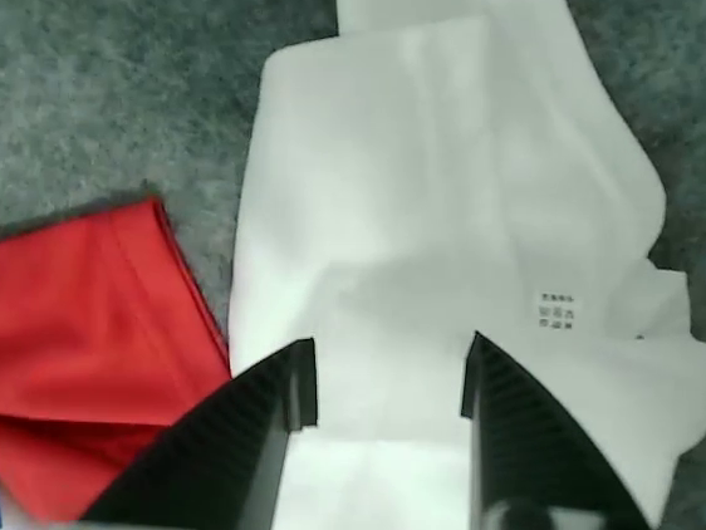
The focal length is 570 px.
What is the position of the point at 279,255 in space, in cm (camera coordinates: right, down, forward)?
(-2.0, -0.3, 15.6)

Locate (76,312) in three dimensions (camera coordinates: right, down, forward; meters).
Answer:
(-0.077, 0.013, 0.158)

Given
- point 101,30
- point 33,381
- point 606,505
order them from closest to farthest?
point 606,505
point 101,30
point 33,381

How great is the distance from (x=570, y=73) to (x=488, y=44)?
0.025 metres

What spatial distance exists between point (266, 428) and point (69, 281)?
86mm

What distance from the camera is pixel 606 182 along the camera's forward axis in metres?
0.162

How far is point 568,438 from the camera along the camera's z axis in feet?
0.310

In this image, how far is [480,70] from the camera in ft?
0.482

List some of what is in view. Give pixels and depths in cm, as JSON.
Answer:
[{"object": "rumpled white fabric shirt", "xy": [451, 183], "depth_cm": 14.8}]

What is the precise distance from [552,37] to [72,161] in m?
0.129

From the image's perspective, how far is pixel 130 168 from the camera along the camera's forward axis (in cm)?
15.2

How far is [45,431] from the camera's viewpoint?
0.549 feet

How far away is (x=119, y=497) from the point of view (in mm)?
83

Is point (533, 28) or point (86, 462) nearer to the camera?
point (533, 28)

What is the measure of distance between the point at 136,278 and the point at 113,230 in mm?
15

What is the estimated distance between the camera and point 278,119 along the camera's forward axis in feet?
0.486

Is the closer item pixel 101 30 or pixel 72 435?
pixel 101 30

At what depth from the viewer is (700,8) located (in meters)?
0.147
